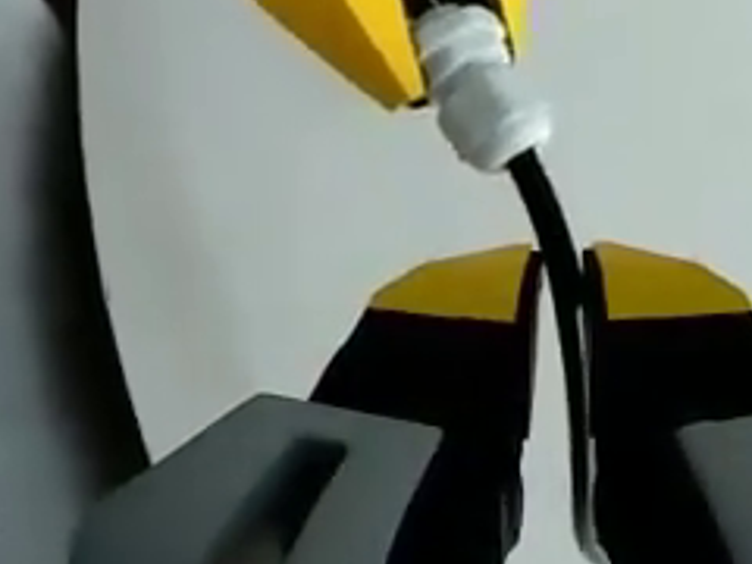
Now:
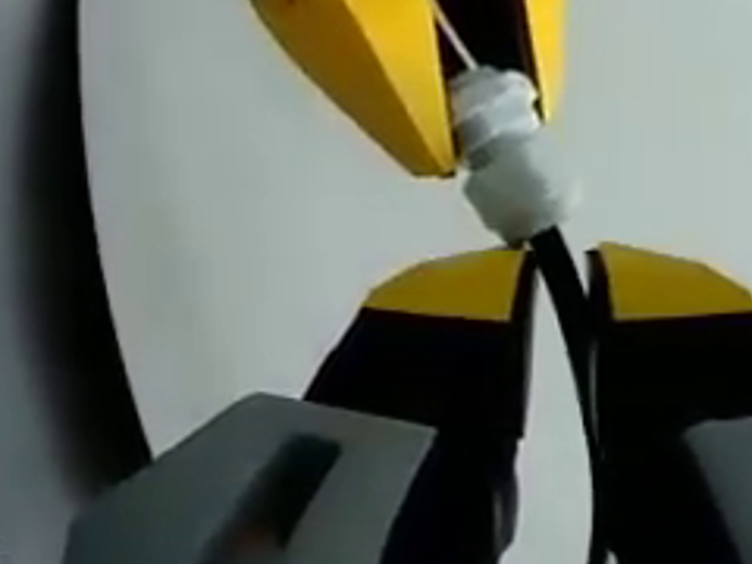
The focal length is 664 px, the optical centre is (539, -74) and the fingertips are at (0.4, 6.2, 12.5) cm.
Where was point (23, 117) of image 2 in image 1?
[30, 161]
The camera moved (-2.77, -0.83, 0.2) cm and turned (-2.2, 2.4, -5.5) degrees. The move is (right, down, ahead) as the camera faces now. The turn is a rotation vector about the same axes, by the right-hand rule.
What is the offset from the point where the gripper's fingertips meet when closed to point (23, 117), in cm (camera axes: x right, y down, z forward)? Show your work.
In image 1: (30, 161)
Lens distortion: too large to triangulate
Depth ≈ 23.1 cm
Right of the camera ≈ -24.1 cm
Down from the camera ≈ 8.9 cm
Offset = (right, down, depth) - fingertips = (-24.1, 8.9, 23.1) - (0.4, 6.2, 12.5) = (-24.5, 2.7, 10.6) cm
Between the fingers? no
